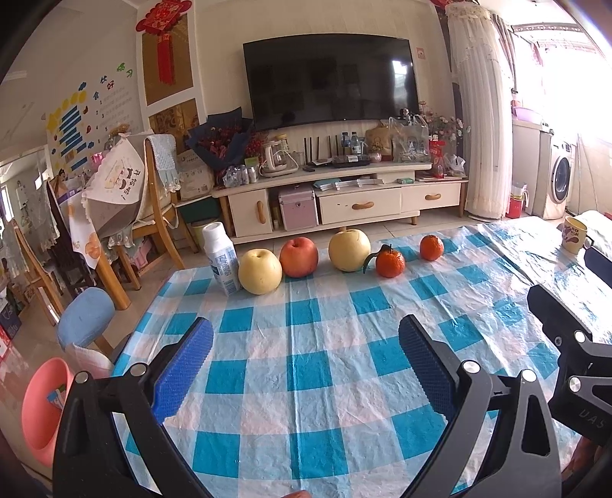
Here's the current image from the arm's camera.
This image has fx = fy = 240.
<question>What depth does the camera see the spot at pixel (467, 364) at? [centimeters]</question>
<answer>Somewhere near 6.4 centimeters.</answer>
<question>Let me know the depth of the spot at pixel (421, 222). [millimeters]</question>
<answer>Around 1557 millimeters.</answer>
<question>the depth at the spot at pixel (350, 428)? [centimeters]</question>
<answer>It's 19.6 centimeters away.</answer>
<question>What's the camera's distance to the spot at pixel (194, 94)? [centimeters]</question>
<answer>Approximately 124.4 centimeters.</answer>
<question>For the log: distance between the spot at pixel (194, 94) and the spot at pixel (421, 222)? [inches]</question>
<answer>The distance is about 74.5 inches.</answer>
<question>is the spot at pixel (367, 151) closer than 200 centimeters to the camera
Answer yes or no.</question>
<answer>Yes.</answer>
